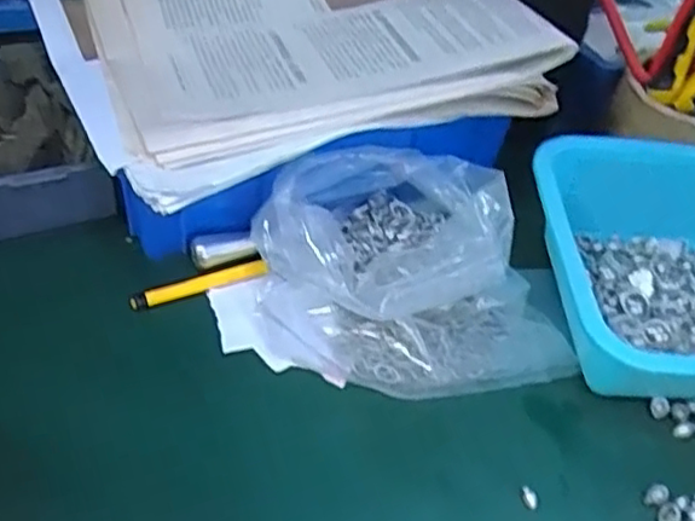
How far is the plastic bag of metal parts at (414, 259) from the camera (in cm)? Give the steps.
Edges: (262, 335), (564, 335)
Actual size ≈ 18.2 cm
Size in pixels = 564 − 262 = 302 px
Focal length ≈ 740 px
Distance from the camera = focal length × actual size ÷ size in pixels = 740 × 18.2 ÷ 302 = 44.6 cm
